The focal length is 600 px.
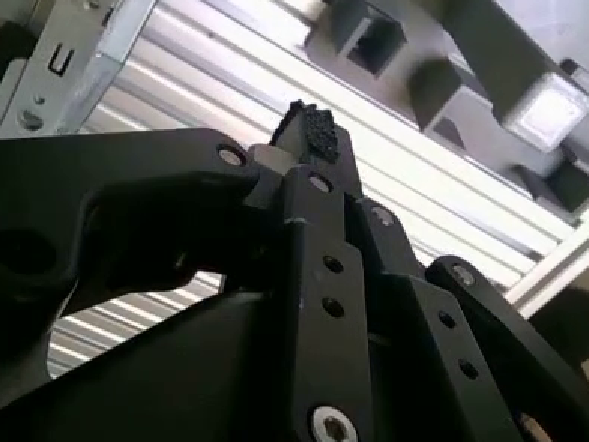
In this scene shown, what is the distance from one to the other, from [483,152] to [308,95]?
0.125 meters

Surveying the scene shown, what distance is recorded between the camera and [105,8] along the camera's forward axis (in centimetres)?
17.8

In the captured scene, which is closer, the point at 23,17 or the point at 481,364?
the point at 481,364

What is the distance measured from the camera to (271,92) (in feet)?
1.245

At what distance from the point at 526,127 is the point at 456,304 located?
156mm

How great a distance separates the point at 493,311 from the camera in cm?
10.7

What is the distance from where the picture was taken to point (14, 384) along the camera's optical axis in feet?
0.221

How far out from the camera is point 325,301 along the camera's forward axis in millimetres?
84

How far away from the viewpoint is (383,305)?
0.332 feet

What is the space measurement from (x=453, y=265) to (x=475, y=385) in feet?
0.125

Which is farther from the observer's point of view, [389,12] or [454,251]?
[454,251]

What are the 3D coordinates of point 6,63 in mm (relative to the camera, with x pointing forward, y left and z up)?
(192, 95, 52)

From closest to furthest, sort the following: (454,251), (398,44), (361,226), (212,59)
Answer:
1. (361,226)
2. (398,44)
3. (212,59)
4. (454,251)

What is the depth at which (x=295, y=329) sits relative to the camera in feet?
0.247

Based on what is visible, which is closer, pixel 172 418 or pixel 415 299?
pixel 172 418

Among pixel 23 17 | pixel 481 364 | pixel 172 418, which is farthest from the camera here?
pixel 23 17

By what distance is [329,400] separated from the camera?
0.068 m

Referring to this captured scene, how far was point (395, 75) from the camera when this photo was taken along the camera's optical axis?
1.201 feet

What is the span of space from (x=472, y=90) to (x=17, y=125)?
0.240 metres

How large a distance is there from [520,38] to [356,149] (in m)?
0.160

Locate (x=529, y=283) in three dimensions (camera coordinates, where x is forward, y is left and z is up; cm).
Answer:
(48.0, -18.8, -4.9)

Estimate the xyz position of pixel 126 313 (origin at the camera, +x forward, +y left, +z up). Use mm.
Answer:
(487, 135, -74)

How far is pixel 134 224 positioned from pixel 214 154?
0.071 feet
